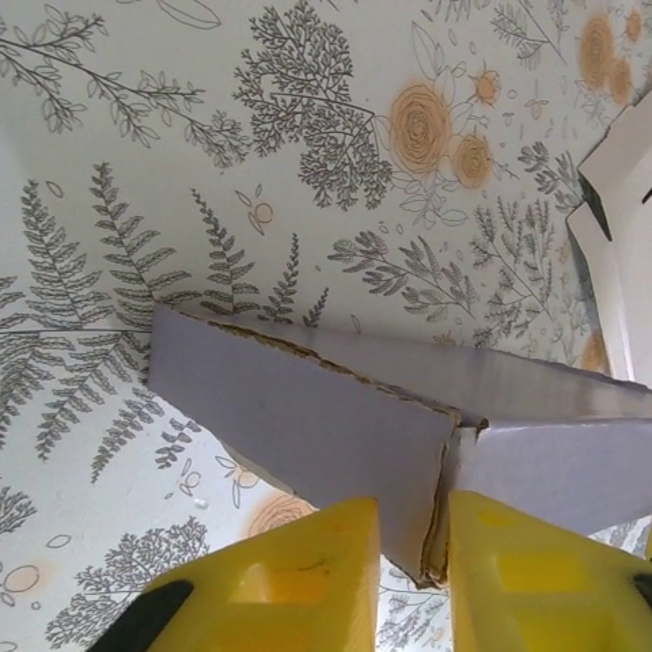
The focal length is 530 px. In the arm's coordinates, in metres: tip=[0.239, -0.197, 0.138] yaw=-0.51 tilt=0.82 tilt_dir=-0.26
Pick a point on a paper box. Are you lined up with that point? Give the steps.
Paper box: pixel (340, 414)
Where the gripper would land if it went straight down: (331, 473)
Offset right in the picture ≈ 0.005 m
Offset up in the picture ≈ 0.012 m
Picture right, in the arm's axes = (cos(yaw), sin(yaw)) = (cos(-0.51), sin(-0.51)) = (0.873, -0.488)
Picture up, in the arm's axes = (-sin(yaw), cos(yaw)) = (0.488, 0.873)
Move = offset right × picture right + offset up × picture up = 0.005 × (0.873, -0.488) + 0.012 × (0.488, 0.873) = (0.010, 0.008) m
New position = tip + move = (0.239, -0.197) + (0.010, 0.008) = (0.249, -0.189) m
Distance to move = √(0.010² + 0.008²) = 0.013 m
Lined up (within 0.02 m)? 0.013 < 0.02, so yes
